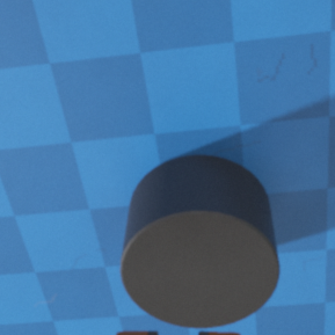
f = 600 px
depth order the spot at x=311, y=297 vs the cylinder seen at x=199, y=243 - farther	The spot at x=311, y=297
the spot at x=236, y=231 camera distance	137 mm
real distance the spot at x=236, y=231 to the cylinder seen at x=199, y=243	9 mm
straight-line distance the spot at x=322, y=164 to the spot at x=71, y=87	67 mm
the spot at x=294, y=205 z distance from camera	164 mm
the spot at x=90, y=204 distance from viewpoint	166 mm
